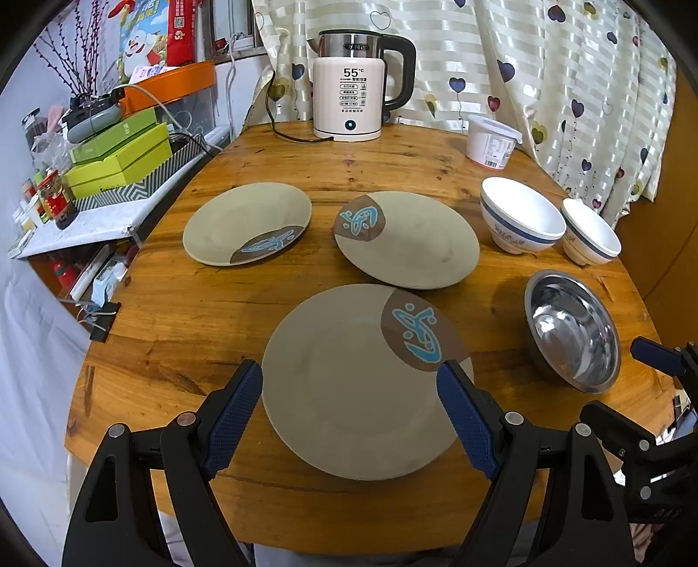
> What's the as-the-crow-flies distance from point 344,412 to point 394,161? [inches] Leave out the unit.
15.5
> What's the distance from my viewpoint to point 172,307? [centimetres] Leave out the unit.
21.8
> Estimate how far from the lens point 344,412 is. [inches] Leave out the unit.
6.5
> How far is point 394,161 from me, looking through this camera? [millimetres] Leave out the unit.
409
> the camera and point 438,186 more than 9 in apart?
Yes.
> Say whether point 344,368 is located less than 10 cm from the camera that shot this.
No.
